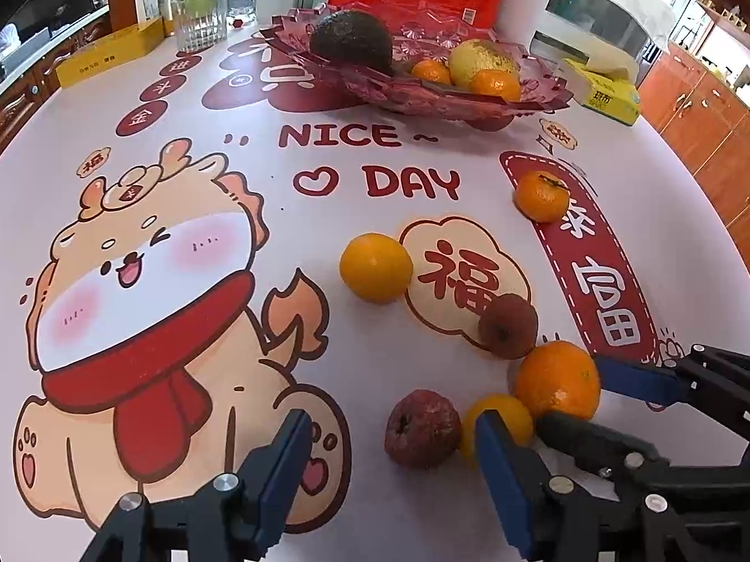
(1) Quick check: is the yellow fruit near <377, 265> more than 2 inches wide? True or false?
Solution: false
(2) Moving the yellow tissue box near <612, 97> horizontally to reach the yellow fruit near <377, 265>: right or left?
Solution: left
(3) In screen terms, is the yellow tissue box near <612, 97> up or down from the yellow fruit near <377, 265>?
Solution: up
